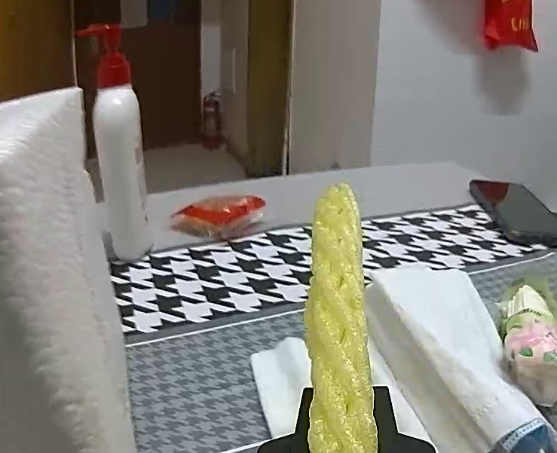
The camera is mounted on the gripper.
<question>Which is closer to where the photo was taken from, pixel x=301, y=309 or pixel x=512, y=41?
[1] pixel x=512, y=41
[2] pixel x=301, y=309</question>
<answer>2</answer>
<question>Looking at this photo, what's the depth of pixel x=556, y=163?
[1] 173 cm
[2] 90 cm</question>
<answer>1</answer>
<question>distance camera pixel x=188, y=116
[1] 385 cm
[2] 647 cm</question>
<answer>1</answer>
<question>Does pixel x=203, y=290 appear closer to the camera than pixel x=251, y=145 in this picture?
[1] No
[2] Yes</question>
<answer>2</answer>
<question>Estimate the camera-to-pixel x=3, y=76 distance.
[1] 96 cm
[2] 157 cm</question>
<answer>2</answer>
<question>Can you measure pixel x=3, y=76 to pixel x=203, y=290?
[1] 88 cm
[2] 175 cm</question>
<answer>2</answer>
